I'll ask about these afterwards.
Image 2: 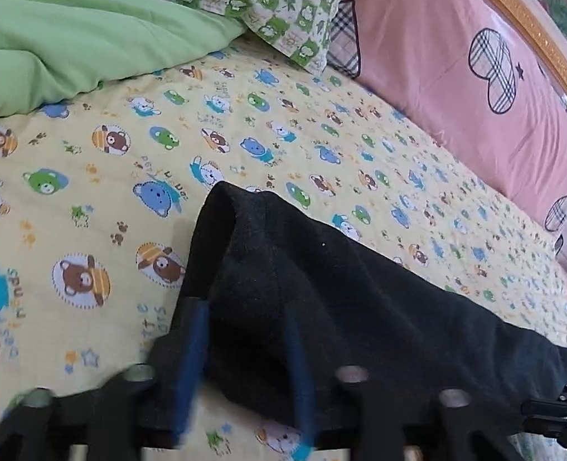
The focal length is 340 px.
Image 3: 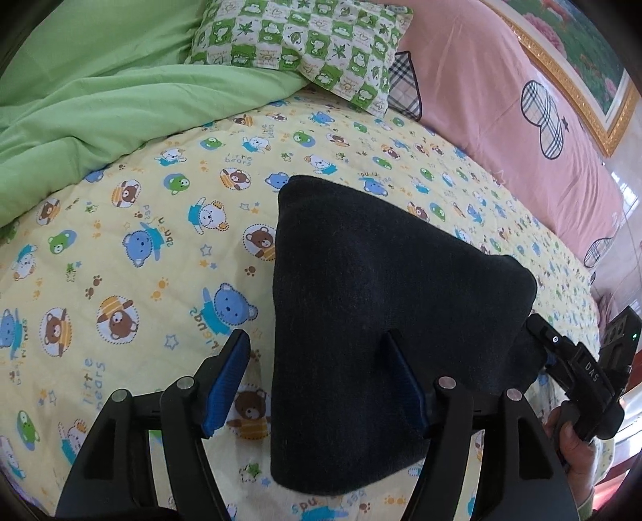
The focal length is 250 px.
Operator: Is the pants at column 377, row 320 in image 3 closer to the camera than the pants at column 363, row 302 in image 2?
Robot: Yep
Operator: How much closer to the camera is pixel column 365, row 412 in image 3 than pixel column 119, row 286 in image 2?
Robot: 7 cm
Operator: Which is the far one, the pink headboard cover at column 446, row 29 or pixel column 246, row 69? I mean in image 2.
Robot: The pink headboard cover at column 446, row 29
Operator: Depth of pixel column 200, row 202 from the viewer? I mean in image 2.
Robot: ~24 cm
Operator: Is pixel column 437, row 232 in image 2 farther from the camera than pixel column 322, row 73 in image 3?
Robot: Yep
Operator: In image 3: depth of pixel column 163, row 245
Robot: ~15 cm
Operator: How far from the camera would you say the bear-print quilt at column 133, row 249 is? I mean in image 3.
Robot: ~14 cm
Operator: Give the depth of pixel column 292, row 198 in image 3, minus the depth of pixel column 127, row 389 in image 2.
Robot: 6 cm
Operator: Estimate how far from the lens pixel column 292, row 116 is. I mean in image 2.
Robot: ~41 cm
